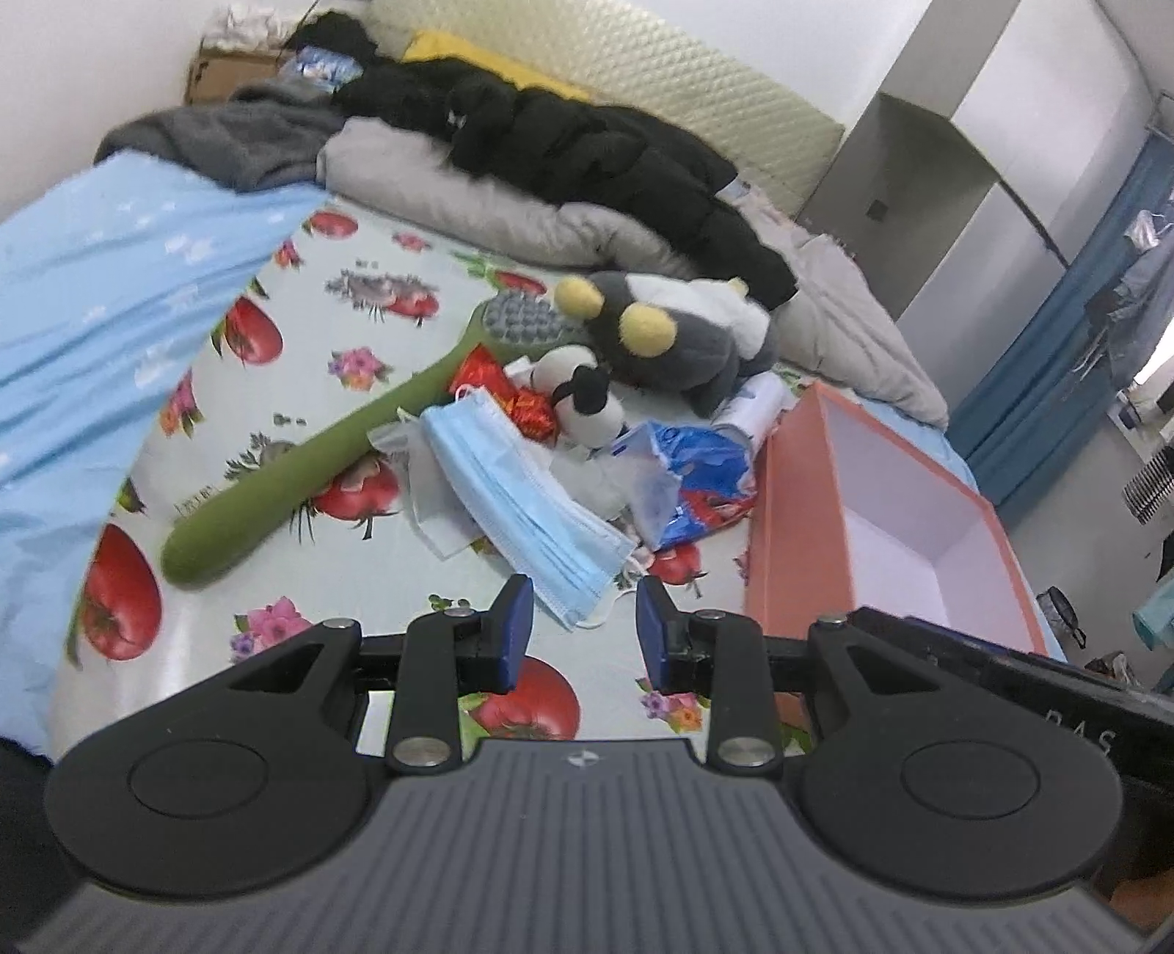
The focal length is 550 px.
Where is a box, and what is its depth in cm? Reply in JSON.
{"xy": [874, 488], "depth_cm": 59.5}
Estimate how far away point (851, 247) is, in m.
2.095
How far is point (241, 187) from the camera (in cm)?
55.1
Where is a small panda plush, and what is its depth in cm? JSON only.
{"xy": [569, 372], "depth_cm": 47.7}
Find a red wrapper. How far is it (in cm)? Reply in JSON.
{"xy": [478, 369], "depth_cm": 44.7}
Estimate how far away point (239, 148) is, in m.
0.561
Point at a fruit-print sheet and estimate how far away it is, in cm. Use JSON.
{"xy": [365, 296], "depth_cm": 51.0}
